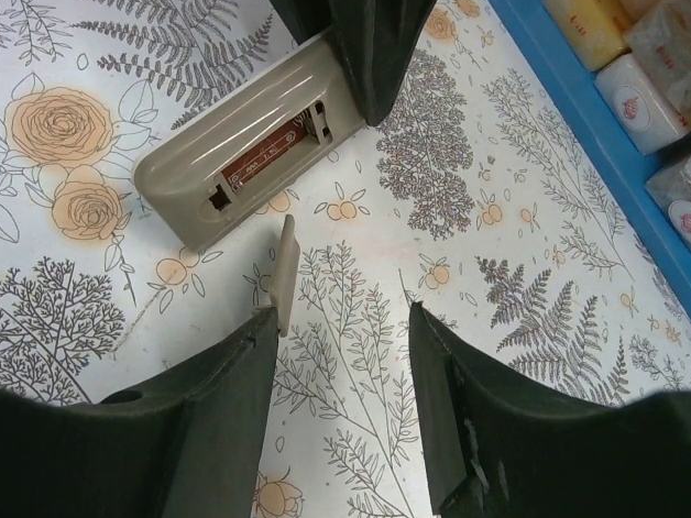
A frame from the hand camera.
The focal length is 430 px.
(1) What distance separates the surface at (47, 70) from the camera? Report lengths in millimetres. Leave out the unit.
Solution: 193
(2) Check if the surface at (216, 349) is closer to camera than the surface at (375, 269). Write 1 for yes and 0 for no.
Solution: 1
(3) I want to know how far the surface at (349, 122) is from the camera. Report lengths in millimetres. Leave out the unit.
Solution: 193
(4) How far apart are the surface at (404, 311) and the surface at (203, 106) in real space, point to point? Report lengths in millimetres. Leave out the unit.
Solution: 144
(5) what depth is the surface at (404, 311) at
Report lengths in millimetres. Leave out the unit.
Solution: 219
(6) Are the camera and the surface at (164, 42) separated by more than 110 mm? Write 1 for yes and 0 for no.
Solution: 1
(7) Depth of the surface at (203, 106) from the viewer? Report lengths in millimetres. Leave out the unit.
Solution: 215
